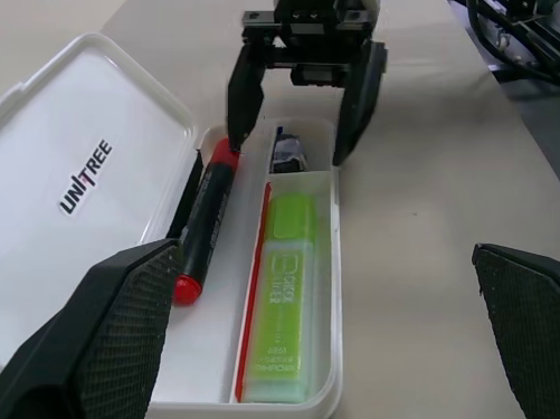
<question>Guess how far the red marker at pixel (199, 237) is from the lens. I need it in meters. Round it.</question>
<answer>0.22 m</answer>
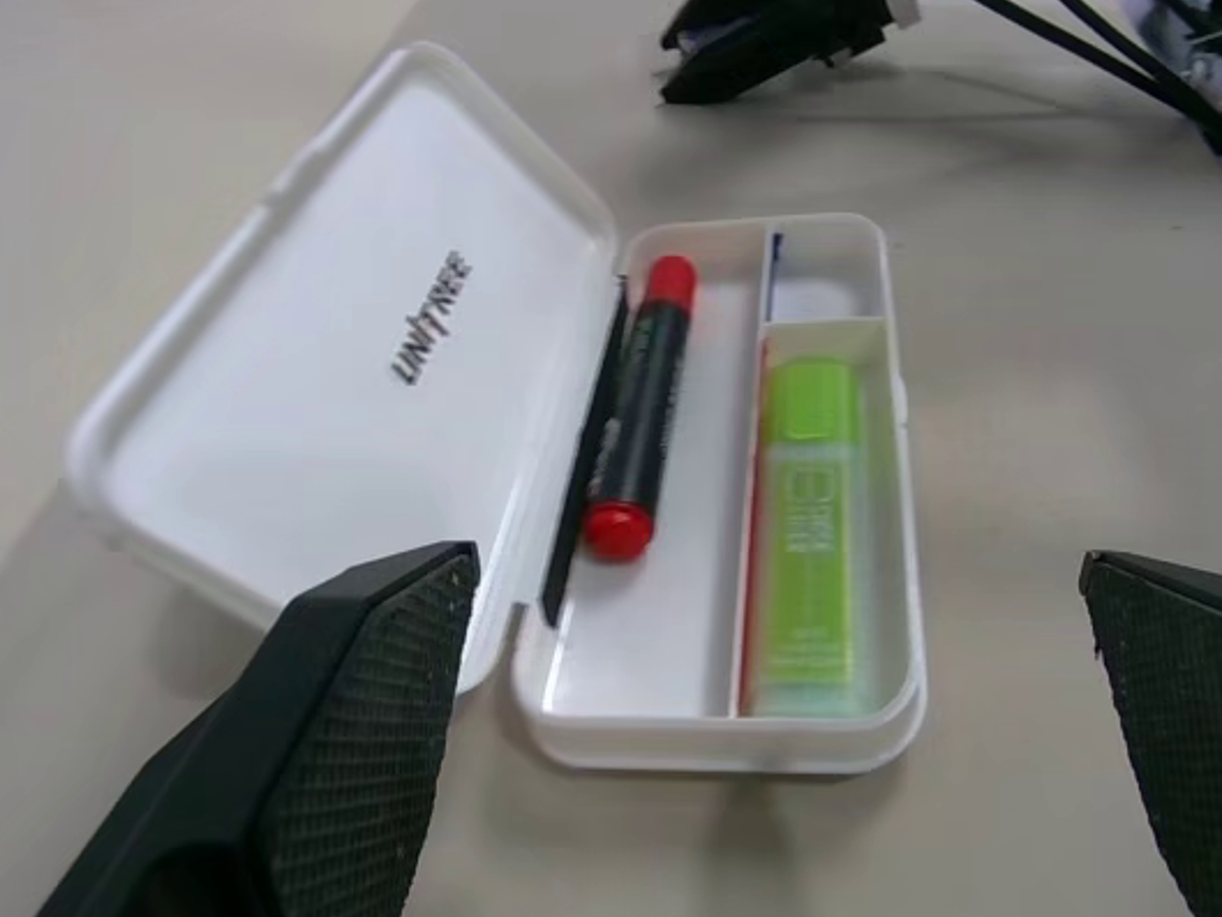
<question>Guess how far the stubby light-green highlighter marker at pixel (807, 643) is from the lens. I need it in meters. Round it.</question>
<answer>0.20 m</answer>
